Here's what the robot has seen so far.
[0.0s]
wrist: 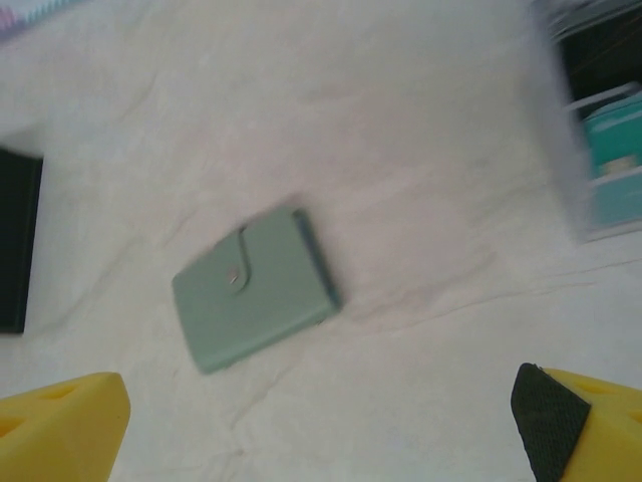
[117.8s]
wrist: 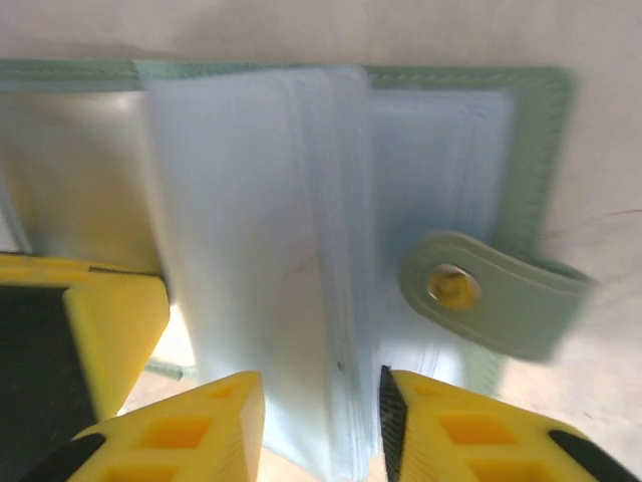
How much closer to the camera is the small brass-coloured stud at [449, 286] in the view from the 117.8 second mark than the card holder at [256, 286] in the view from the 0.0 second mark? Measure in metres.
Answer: 0.161 m
